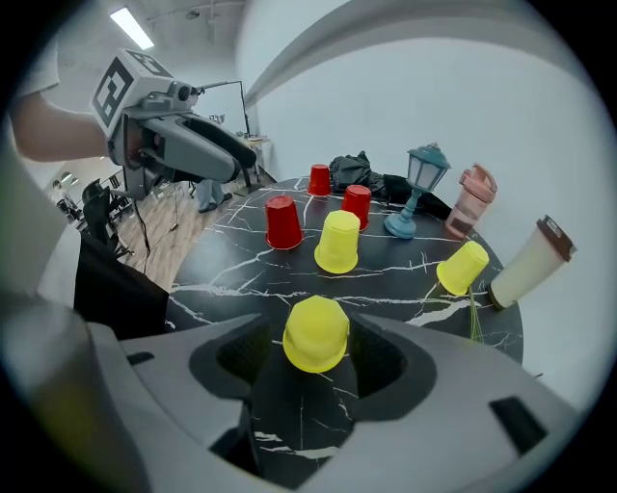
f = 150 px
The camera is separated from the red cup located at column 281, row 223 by 23 centimetres.
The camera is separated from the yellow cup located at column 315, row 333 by 10 centimetres.
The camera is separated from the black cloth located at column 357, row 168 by 41 centimetres.
